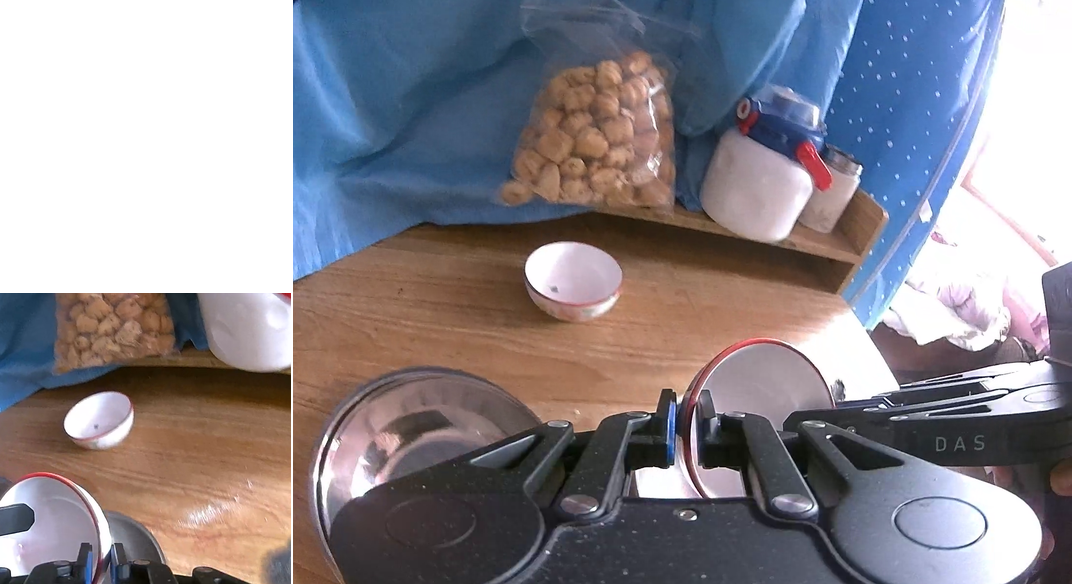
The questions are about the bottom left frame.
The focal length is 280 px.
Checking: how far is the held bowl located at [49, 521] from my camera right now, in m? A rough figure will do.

Approx. 0.16 m

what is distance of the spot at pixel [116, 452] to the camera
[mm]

Approx. 338 mm

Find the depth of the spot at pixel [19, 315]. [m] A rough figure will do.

Approx. 0.43 m

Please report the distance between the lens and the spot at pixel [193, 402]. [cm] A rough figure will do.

Approx. 37 cm

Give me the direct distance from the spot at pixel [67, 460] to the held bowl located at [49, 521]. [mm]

Approx. 196 mm

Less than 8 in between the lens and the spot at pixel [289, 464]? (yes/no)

No

